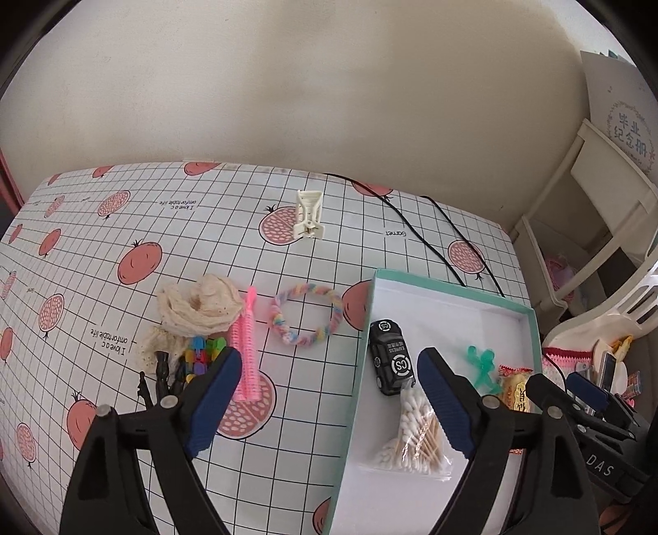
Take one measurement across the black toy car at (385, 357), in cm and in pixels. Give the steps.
Physical span ≈ 3.3 cm
Edge pixels: (372, 361), (408, 351)
Span in the image = √((408 − 372)² + (361 − 351)²) = 37 px
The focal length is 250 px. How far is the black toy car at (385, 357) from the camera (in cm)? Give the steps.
Depth = focal length × physical span / span in the image = 250 × 3.3 / 37 = 22.3 cm
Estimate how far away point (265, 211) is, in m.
0.327
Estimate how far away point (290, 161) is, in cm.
46.0
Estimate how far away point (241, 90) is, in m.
0.341
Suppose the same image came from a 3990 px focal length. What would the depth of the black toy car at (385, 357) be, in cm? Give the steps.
Depth = focal length × physical span / span in the image = 3990 × 3.3 / 37 = 355.9 cm
